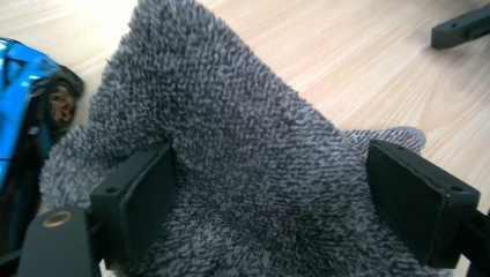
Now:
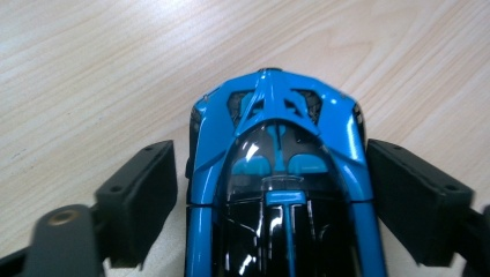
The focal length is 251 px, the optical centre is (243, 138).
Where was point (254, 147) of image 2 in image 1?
out of view
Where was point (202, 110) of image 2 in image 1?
out of view
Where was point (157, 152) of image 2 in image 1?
on the gripper
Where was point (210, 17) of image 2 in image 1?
out of view
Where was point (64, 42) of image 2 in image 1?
out of view
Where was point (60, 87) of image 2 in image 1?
out of view
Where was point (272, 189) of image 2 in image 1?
out of view
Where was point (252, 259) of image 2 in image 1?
out of view
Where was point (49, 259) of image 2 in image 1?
on the gripper
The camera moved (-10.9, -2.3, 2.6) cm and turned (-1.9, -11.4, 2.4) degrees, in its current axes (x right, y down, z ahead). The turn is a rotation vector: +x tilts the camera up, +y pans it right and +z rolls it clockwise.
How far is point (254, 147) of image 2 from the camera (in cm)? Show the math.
Same point in image 1: out of view, so can't triangulate
Estimated depth ≈ 7.9 cm
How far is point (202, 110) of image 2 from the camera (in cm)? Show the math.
Same point in image 1: out of view, so can't triangulate
Estimated depth ≈ 8.6 cm
